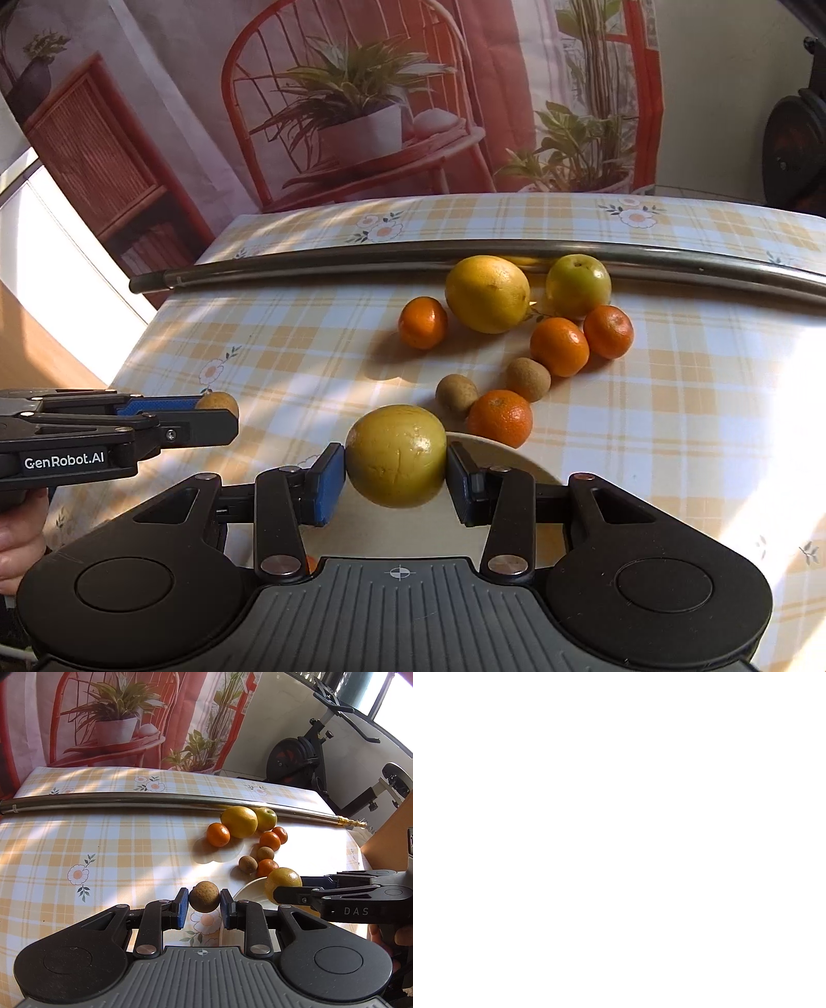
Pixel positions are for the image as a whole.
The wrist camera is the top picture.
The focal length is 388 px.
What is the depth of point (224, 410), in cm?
18.0
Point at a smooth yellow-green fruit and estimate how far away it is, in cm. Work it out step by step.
Position in the image: (396, 455)
Endpoints: (395, 404), (395, 508)
Apparent size = 508 - 404 = 104 px
Actual size ≈ 3.7 cm
Distance from the camera = focal length * actual size / apparent size = 388 * 3.7 / 104 = 13.8 cm
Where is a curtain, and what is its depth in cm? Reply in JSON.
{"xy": [361, 103], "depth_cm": 52.3}
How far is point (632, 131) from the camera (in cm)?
63.3
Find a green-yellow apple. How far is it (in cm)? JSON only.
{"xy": [578, 286], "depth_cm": 23.5}
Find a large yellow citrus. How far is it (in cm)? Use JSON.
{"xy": [488, 295], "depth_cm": 24.0}
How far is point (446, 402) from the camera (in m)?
0.234
